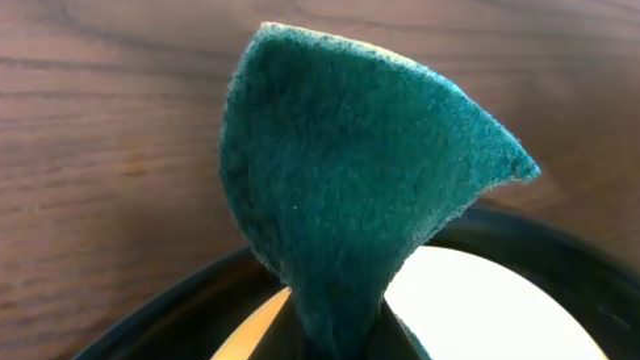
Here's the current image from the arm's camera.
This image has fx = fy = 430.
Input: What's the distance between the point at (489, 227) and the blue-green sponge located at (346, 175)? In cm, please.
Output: approx. 12.9 centimeters
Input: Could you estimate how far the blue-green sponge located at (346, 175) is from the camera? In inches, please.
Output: approx. 3.1 inches
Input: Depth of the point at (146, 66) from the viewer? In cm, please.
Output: approx. 19.1 centimeters
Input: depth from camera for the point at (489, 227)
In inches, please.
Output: approx. 7.3 inches
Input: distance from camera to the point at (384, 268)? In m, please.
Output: approx. 0.080 meters
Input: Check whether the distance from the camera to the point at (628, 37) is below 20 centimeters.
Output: no
